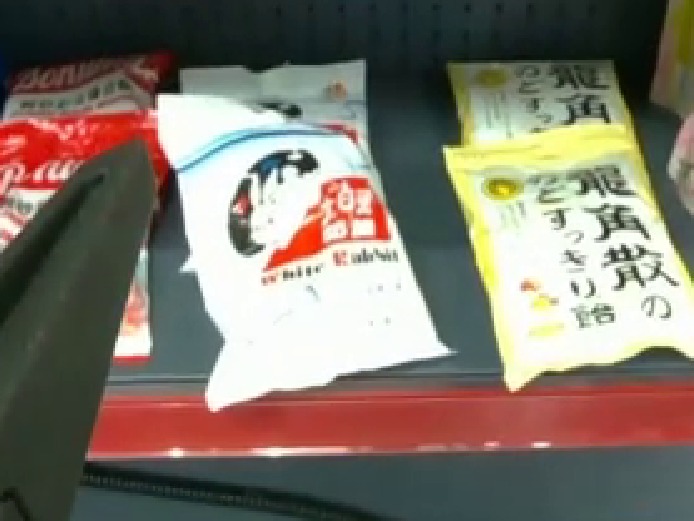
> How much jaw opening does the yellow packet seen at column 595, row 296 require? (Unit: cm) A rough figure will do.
Around 12 cm
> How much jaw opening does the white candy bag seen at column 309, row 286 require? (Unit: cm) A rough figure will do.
Around 11 cm
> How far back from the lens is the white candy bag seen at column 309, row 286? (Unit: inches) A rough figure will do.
Around 17 in
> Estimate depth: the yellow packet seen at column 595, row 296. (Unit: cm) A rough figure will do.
Around 46 cm
